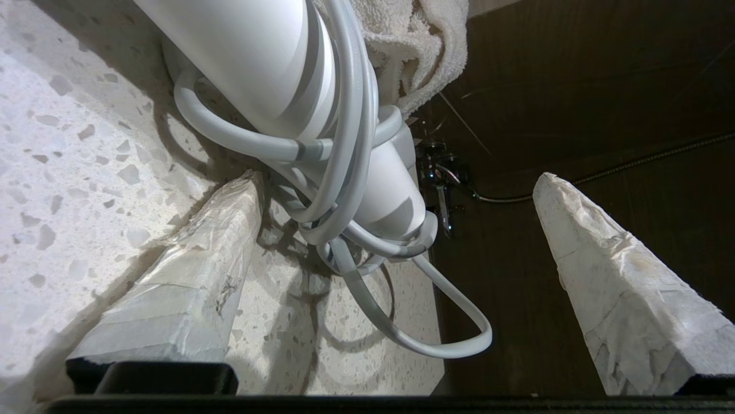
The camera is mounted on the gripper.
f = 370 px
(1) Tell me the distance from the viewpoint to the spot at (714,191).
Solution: Looks like 74.1 cm.
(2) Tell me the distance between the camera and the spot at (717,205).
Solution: 74.4 cm or so.
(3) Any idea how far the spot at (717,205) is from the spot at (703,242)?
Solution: Estimated: 8.0 cm.
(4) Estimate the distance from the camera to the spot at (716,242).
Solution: 75.2 cm, roughly.
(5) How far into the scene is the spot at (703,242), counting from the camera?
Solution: Close to 75.6 cm.
